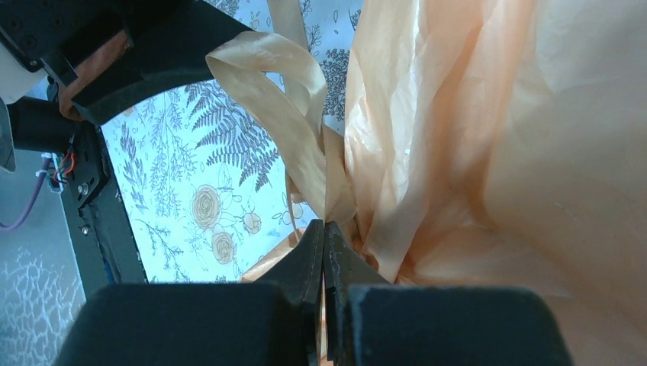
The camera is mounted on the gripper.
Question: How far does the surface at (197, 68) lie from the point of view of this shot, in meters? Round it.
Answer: The surface at (197, 68) sits about 0.19 meters away.

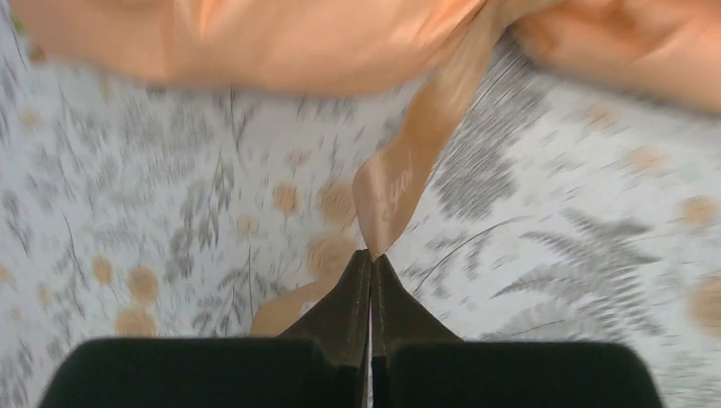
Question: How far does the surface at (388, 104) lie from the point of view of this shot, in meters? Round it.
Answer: The surface at (388, 104) sits about 0.27 meters away.

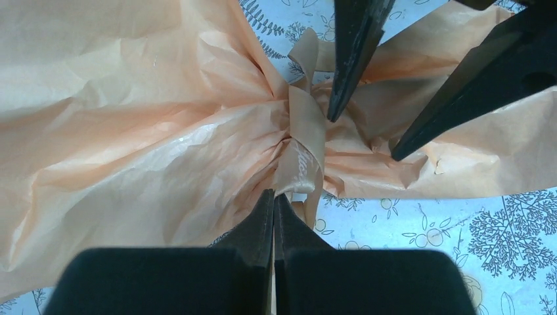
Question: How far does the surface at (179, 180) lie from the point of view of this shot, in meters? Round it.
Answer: The surface at (179, 180) sits about 0.16 meters away.

